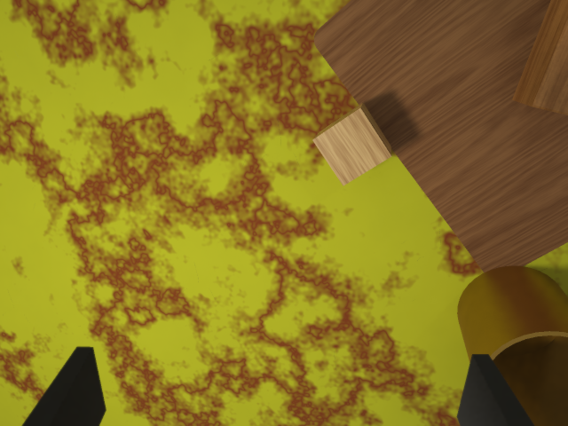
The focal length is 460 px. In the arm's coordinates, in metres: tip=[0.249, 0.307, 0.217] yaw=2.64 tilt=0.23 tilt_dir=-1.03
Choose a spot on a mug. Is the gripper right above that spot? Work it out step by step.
Mug: pixel (514, 318)
Where the gripper would land: (345, 184)
Error right in the image ≈ 0.117 m
Error up in the image ≈ -0.074 m
Image right, in the arm's axes = (cos(yaw), sin(yaw)) = (cos(2.64), sin(2.64)) = (-0.877, 0.481)
Image up, in the arm's axes = (-sin(yaw), cos(yaw)) = (-0.481, -0.877)
Move = error right × image right + error up × image up = 0.117 × (-0.877, 0.481) + (-0.074) × (-0.481, -0.877) = (-0.067, 0.121) m
Goal = tip + move = (0.249, 0.307) + (-0.067, 0.121) = (0.182, 0.428) m
Distance to move = √((-0.067)² + 0.121²) = 0.138 m
Lined up (within 0.02 m)? 0.138 ≥ 0.02, so no
